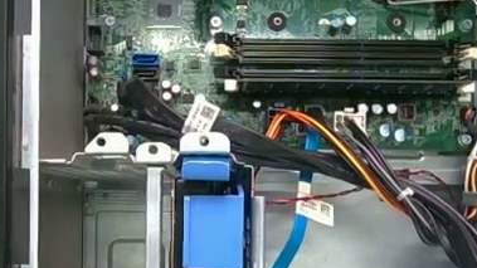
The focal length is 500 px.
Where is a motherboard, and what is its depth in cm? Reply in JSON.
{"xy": [244, 5], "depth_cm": 31.5}
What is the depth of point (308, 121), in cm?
27.6
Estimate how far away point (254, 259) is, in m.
0.187
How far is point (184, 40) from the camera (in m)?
0.316
